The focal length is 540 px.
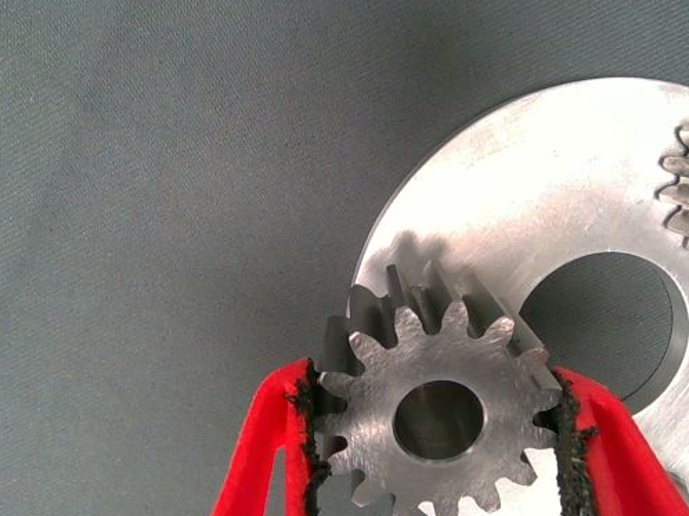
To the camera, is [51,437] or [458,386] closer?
[458,386]

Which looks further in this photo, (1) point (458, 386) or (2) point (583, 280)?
(2) point (583, 280)

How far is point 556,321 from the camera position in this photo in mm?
144

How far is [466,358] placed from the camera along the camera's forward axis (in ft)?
0.288

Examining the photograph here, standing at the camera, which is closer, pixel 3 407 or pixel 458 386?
pixel 458 386

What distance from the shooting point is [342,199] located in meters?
0.137

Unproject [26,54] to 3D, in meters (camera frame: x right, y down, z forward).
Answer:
(-0.074, -0.047, 0.128)

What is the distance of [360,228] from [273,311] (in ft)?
0.104

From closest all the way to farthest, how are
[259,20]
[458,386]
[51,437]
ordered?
[458,386] → [259,20] → [51,437]

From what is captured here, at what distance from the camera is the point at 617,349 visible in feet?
0.481

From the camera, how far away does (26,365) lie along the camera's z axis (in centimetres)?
14.5

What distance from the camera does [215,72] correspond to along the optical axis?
0.130m

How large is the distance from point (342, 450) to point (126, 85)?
0.098 meters

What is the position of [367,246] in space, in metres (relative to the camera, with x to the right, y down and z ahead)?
(0.006, -0.003, 0.135)

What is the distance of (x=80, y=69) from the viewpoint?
0.424 feet

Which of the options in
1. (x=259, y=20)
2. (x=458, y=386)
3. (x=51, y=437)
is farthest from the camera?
(x=51, y=437)

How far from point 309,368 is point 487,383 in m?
0.030

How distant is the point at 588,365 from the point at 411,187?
7.2 centimetres

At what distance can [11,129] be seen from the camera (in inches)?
5.19

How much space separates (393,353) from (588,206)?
0.075m

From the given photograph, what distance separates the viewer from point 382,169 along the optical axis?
135mm

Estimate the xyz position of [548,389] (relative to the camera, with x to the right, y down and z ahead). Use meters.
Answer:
(0.034, 0.022, 0.087)

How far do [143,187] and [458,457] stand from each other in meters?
0.097
